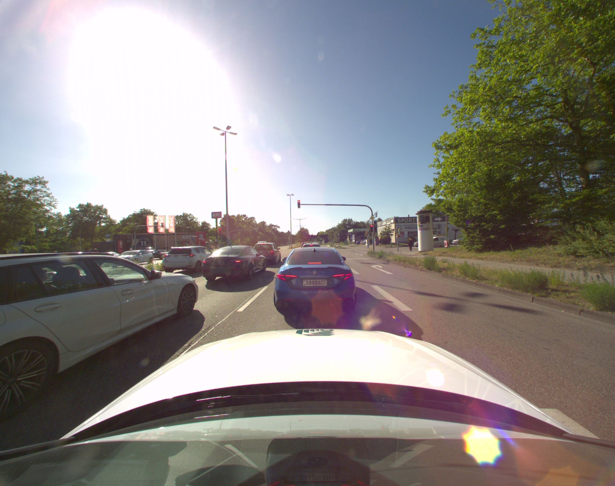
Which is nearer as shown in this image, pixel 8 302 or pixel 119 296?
pixel 8 302

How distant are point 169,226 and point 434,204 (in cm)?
8030

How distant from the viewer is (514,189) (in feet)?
42.3

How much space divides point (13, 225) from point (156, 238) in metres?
53.5

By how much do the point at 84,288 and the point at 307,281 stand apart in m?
3.31

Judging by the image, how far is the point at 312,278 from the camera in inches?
184

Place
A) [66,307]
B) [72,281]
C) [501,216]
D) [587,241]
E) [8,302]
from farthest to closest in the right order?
1. [501,216]
2. [587,241]
3. [72,281]
4. [66,307]
5. [8,302]

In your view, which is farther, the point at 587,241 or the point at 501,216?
the point at 501,216

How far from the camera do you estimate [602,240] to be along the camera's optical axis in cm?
887

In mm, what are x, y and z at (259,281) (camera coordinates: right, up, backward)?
(-2081, -1557, -9220)

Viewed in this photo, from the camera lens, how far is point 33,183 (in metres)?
21.5

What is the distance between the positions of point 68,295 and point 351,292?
13.7ft

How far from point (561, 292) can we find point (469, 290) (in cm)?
194

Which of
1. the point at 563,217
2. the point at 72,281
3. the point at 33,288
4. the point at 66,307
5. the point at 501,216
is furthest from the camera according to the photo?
the point at 501,216

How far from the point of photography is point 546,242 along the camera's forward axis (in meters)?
12.0

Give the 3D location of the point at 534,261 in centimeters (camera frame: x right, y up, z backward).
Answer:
(1005, -88, -1037)

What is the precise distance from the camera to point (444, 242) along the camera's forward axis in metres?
31.8

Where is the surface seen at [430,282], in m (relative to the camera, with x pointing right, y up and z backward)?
(4.45, -1.50, -8.64)

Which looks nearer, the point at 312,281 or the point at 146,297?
the point at 146,297

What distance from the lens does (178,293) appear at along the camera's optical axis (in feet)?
14.9

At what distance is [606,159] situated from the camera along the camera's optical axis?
397 inches

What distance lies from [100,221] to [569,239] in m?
108

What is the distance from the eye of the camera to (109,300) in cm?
307
